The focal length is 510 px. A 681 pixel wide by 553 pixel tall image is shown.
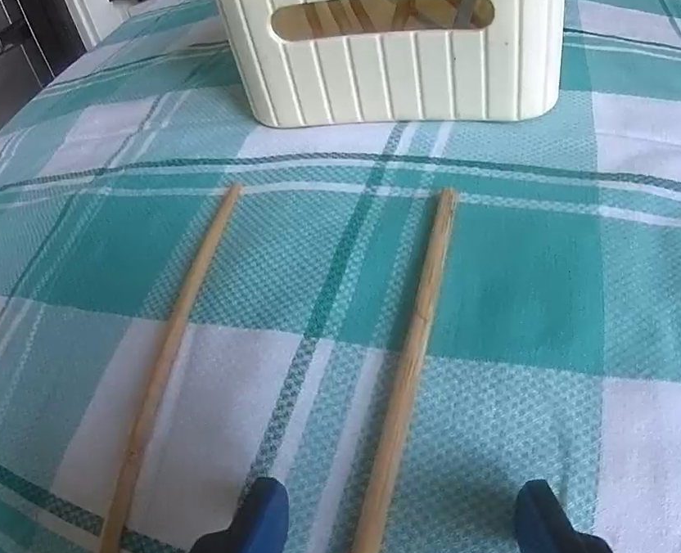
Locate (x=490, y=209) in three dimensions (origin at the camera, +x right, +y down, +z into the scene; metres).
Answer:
(0.057, -0.027, 0.187)

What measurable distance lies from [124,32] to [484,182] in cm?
53.6

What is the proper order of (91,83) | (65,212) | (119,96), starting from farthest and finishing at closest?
(91,83) > (119,96) > (65,212)

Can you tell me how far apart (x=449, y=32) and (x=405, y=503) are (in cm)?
18.5

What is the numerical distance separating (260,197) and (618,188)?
0.497 feet

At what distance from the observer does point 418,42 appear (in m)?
0.204

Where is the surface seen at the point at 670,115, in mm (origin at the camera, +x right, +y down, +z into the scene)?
(167, -92, 213)

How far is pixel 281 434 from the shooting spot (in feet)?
0.462

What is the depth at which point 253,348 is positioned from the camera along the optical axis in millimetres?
164

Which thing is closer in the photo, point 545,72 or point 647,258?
point 647,258

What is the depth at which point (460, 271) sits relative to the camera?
0.169m

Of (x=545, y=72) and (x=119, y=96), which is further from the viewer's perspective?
(x=119, y=96)

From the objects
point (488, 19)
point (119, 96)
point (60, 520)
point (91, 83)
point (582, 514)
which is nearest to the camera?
point (582, 514)

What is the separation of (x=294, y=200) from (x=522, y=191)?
0.307ft

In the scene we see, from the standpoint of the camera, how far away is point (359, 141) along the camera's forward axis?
0.763ft

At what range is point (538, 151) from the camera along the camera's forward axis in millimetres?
208

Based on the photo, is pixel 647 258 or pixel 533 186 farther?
pixel 533 186

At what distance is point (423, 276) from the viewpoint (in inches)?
6.58

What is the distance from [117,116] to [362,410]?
0.982ft

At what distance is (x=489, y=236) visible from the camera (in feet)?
0.582

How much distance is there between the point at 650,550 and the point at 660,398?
1.81 inches

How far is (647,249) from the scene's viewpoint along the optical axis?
0.160 metres

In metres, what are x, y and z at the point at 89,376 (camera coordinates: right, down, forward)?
(-0.097, 0.035, 0.174)
